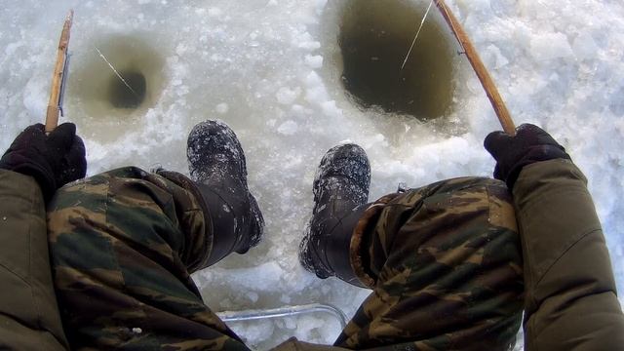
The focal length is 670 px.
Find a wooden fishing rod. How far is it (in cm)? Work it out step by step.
Location: (58, 76)
Endpoints: (50, 132), (70, 10)
Size in the image = sqrt((70 - 50)**2 + (132 - 10)**2) = 124 px
True size ~ 24.0 cm
Depth = focal length * true size / size in the image = 670 * 24.0 / 124 = 129.7 cm
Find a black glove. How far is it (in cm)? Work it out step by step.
Location: (521, 150)
Endpoints: (494, 157), (563, 146)
Size in the image = sqrt((563 - 494)**2 + (157 - 146)**2) = 70 px
True size ~ 11.4 cm
Depth = focal length * true size / size in the image = 670 * 11.4 / 70 = 109.1 cm
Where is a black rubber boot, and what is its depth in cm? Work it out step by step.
Location: (224, 188)
Endpoints: (207, 121), (241, 253)
Size in the image = sqrt((241 - 207)**2 + (253 - 121)**2) = 136 px
True size ~ 28.6 cm
Depth = focal length * true size / size in the image = 670 * 28.6 / 136 = 140.9 cm
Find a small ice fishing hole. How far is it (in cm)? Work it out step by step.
Location: (128, 90)
Endpoints: (110, 103), (144, 76)
Size in the image = sqrt((144 - 110)**2 + (103 - 76)**2) = 43 px
True size ~ 10.6 cm
Depth = focal length * true size / size in the image = 670 * 10.6 / 43 = 165.2 cm
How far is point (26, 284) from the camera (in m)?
0.934
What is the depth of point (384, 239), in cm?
112.8
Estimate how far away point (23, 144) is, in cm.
106.4
